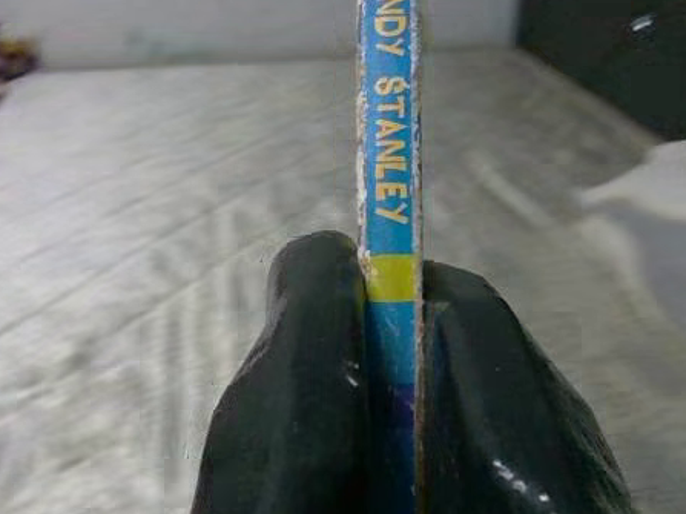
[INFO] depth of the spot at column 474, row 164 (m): 0.963
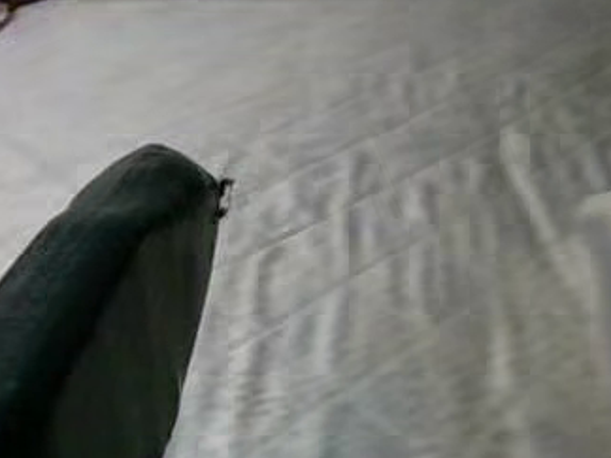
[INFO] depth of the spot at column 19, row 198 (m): 0.891
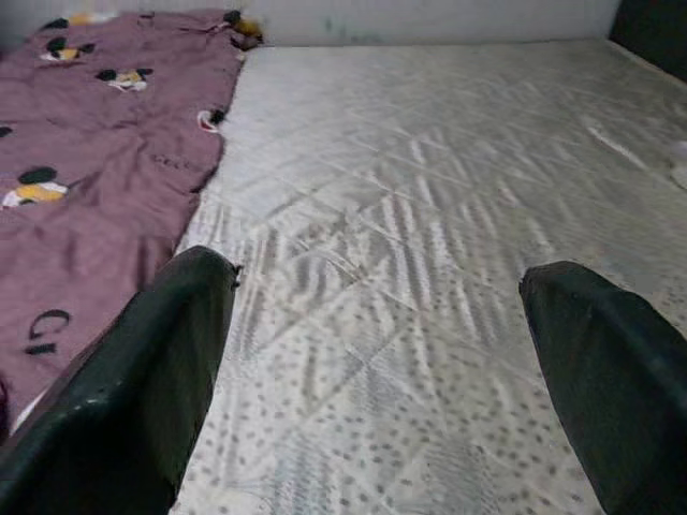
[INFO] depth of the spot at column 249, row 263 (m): 0.609
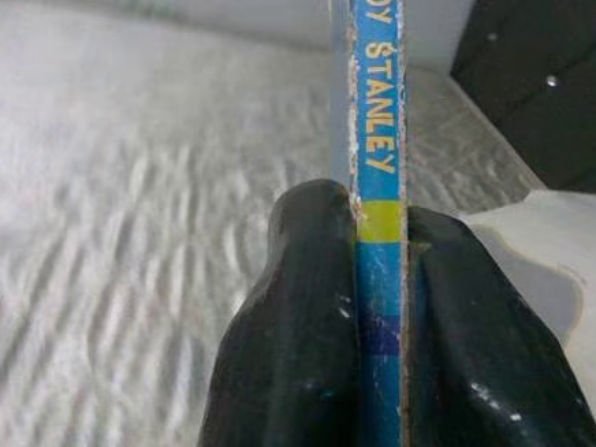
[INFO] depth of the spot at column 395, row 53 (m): 0.080
